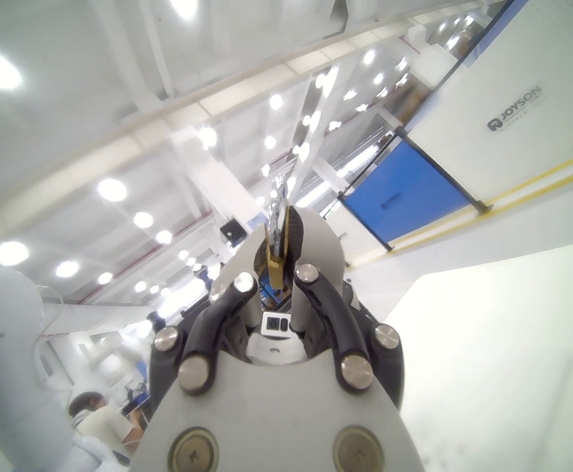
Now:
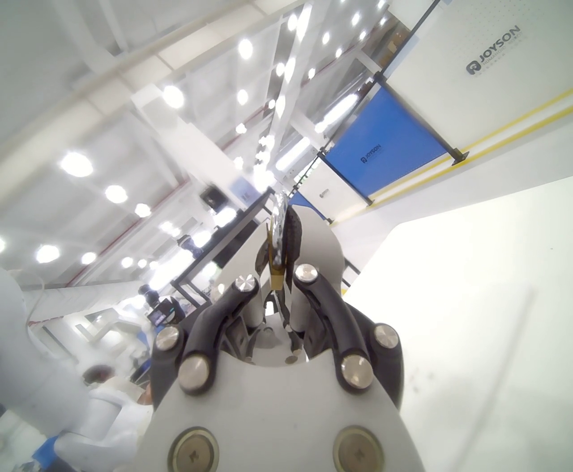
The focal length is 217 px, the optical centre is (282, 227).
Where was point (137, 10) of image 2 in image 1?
[186, 63]
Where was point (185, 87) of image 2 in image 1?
[219, 130]
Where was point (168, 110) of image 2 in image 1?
[201, 149]
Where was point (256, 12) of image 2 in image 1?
[289, 71]
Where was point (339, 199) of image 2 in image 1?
[358, 243]
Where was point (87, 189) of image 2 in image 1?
[117, 212]
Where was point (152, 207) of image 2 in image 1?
[174, 235]
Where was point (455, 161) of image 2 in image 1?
[479, 213]
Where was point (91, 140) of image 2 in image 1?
[129, 169]
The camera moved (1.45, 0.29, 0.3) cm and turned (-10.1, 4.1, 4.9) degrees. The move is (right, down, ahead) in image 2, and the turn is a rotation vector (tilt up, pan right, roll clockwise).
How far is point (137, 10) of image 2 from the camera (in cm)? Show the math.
Same point in image 1: (186, 63)
Lens distortion: too large to triangulate
Estimated depth ≈ 277.1 cm
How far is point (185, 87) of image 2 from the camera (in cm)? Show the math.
Same point in image 1: (219, 130)
Lens distortion: small
With the camera's turn undone = (219, 130) rotated by (10.1, -4.1, -4.9) degrees = (183, 84)
Parallax in y = 84 − 87 = -3 px, too small to triangulate
Estimated depth ≈ 390.0 cm
